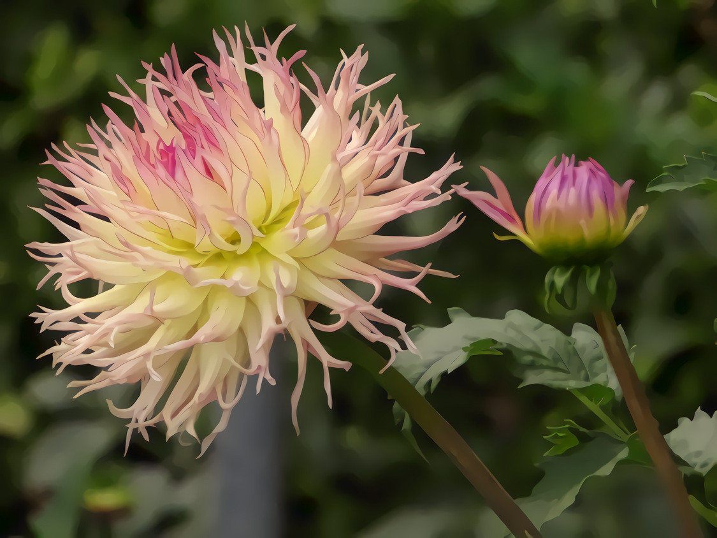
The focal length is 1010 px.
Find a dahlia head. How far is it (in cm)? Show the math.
Location: (228, 231)
Opposite edges: (56, 360), (400, 102)
Size in the image = √((400 - 56)² + (360 - 102)²) = 430 px
Actual size ≈ 13.8 cm
Depth = focal length · actual size / size in the image = 1010 · 13.8 / 430 = 32.4 cm
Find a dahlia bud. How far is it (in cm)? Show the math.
Location: (565, 212)
Opposite edges: (456, 190), (641, 218)
Size in the image = √((641 - 456)² + (218 - 190)²) = 187 px
Actual size ≈ 6.3 cm
Depth = focal length · actual size / size in the image = 1010 · 6.3 / 187 = 34.0 cm
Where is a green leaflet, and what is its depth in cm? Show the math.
Location: (514, 338)
Opposite edges: (401, 351), (606, 358)
Size in the image = √((606 - 401)² + (358 - 351)²) = 205 px
Actual size ≈ 8.2 cm
Depth = focal length · actual size / size in the image = 1010 · 8.2 / 205 = 40.4 cm
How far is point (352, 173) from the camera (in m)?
0.327
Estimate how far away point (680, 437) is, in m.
0.423
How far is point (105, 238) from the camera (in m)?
0.330
